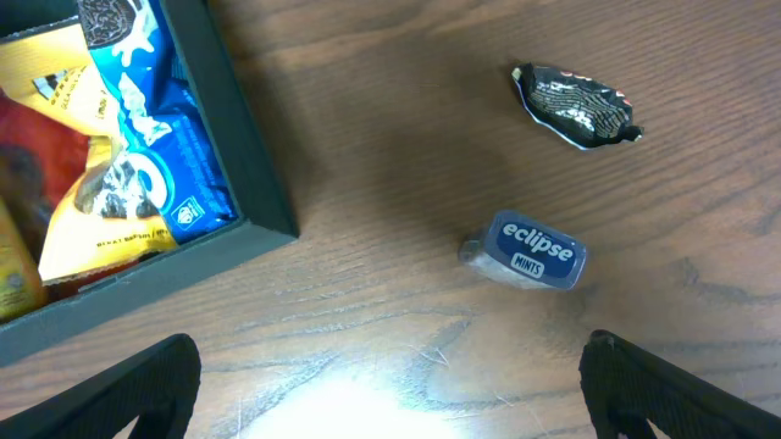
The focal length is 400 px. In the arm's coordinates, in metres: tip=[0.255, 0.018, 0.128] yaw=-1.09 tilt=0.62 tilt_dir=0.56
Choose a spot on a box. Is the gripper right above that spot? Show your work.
Box: pixel (261, 231)
Where the gripper would land: (399, 322)
Error right in the picture ≈ -0.064 m
Error up in the picture ≈ 0.044 m
Picture right, in the arm's axes = (cos(yaw), sin(yaw)) = (cos(-1.09), sin(-1.09)) = (0.462, -0.887)
Picture up, in the arm's axes = (-sin(yaw), cos(yaw)) = (0.887, 0.462)
Move = error right × picture right + error up × picture up = -0.064 × (0.462, -0.887) + 0.044 × (0.887, 0.462) = (0.009, 0.077) m
Goal = tip + move = (0.255, 0.018) + (0.009, 0.077) = (0.264, 0.095) m
Length of the move = √(0.009² + 0.077²) = 0.078 m
Lined up (within 0.02 m)? 0.078 ≥ 0.02, so no
